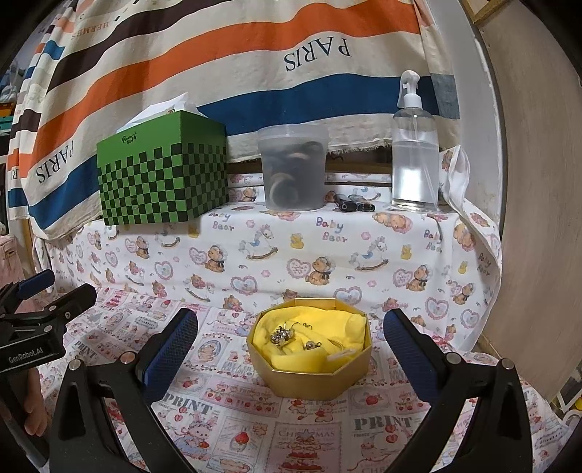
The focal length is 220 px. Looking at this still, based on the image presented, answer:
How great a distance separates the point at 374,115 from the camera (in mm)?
274

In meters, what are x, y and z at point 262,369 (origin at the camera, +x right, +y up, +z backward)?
(-0.026, -0.114, -0.182)

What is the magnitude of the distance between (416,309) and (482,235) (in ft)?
0.445

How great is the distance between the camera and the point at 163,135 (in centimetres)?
20.7

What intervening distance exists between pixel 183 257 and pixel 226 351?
141mm

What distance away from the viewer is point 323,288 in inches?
10.76

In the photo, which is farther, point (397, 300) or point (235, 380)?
point (397, 300)

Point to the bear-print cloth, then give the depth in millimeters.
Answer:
[326, 255], 260 millimeters

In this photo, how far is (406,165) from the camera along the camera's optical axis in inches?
10.52

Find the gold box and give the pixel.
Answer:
(310, 378)

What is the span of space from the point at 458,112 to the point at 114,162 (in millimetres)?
482

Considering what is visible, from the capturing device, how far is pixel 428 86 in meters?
0.210

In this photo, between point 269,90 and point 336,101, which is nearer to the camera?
point 336,101

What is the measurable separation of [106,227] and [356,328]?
412 mm

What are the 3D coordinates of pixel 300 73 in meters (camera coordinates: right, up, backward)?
(0.015, 0.266, -0.271)

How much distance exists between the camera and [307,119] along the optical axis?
304 mm

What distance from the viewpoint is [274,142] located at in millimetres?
243

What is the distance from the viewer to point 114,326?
0.776ft

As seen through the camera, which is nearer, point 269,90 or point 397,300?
point 397,300
